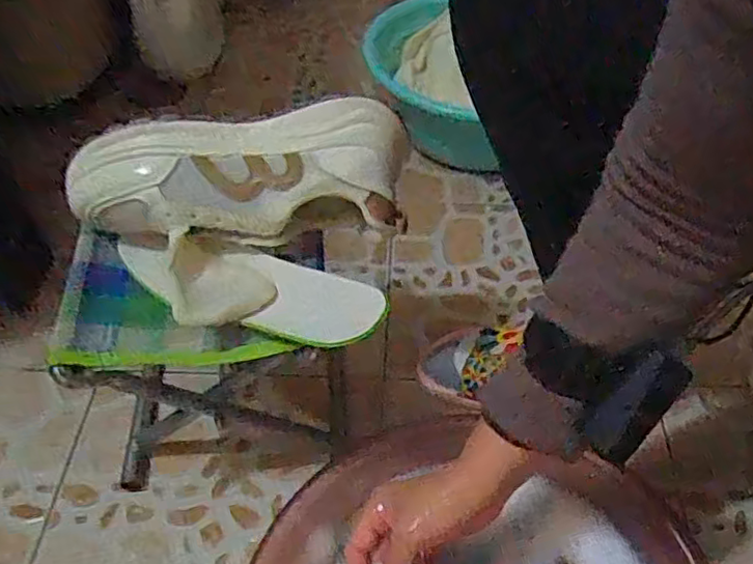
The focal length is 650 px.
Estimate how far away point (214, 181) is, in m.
0.474
